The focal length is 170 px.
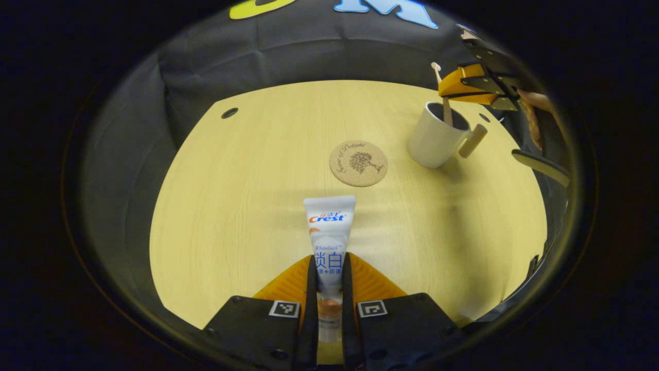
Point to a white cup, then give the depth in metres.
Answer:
(436, 138), 0.196 metres

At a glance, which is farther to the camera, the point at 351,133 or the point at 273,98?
the point at 273,98

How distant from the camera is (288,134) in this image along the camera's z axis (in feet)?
0.978

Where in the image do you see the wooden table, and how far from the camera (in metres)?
(247,205), 0.226 metres

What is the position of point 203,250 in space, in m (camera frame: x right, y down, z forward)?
(-0.206, 0.117, 0.187)

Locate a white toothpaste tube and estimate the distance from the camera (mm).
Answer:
(329, 221), 142 mm

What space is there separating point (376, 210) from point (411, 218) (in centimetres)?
5.6

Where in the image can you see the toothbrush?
[448,115]

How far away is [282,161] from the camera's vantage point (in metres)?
0.265

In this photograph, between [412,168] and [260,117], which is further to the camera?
[260,117]

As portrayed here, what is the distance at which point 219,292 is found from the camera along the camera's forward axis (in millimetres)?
154

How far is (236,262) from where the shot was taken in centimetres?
18.3

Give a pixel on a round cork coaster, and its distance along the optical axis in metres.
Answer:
(358, 163), 0.256 metres

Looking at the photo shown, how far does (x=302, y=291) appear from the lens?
0.084 m

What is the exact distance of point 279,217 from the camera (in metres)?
0.218

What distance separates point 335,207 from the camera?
149 millimetres

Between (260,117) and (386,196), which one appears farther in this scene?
(260,117)

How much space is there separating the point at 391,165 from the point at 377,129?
10.2 cm

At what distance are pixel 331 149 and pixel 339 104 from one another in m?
0.167

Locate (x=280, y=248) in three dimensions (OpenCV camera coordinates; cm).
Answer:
(-6.5, 9.3, 19.6)

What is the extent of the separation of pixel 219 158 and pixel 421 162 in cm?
38.7

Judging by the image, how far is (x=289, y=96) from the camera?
37.7cm
